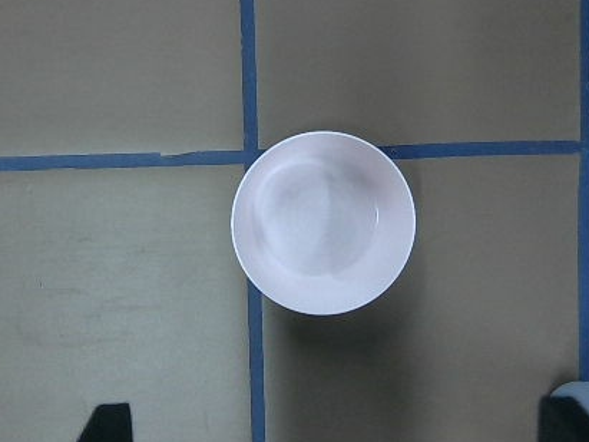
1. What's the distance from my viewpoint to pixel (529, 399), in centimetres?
49.9 centimetres.
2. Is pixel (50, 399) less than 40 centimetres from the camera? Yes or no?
No.
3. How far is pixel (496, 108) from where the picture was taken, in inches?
18.6 inches.
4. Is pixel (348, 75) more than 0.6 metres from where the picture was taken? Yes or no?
No.
